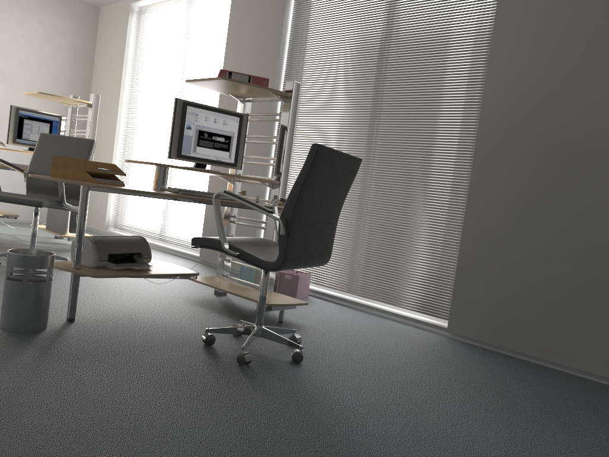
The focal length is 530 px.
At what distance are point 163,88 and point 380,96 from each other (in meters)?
3.27

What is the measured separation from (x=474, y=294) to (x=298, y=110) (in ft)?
7.42

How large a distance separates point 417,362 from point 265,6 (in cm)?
365

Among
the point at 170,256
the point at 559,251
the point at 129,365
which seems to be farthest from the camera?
the point at 170,256

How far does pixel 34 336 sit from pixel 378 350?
70.1 inches

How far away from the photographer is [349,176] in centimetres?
267

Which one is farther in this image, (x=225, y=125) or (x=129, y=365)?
(x=225, y=125)

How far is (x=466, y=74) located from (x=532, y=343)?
1858 millimetres

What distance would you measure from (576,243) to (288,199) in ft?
6.07

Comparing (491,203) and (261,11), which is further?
(261,11)

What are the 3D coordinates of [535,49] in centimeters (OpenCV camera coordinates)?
(145, -113, 332)

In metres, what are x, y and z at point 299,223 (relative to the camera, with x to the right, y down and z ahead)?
(-0.02, -0.02, 2.40)

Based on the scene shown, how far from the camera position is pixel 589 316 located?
9.99 feet

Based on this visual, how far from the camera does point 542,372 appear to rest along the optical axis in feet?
9.86

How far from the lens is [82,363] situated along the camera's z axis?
219 centimetres

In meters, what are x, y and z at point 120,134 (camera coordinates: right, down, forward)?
(-2.36, -1.21, 6.76)

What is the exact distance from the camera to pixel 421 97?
391cm

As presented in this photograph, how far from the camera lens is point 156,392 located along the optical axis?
78.5 inches

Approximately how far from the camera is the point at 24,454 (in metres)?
1.45

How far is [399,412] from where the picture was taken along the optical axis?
2.12 meters

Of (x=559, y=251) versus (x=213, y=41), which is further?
(x=213, y=41)

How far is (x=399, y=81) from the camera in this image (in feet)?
13.3

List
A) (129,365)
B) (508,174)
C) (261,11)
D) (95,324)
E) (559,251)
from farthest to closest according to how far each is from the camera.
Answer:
1. (261,11)
2. (508,174)
3. (559,251)
4. (95,324)
5. (129,365)
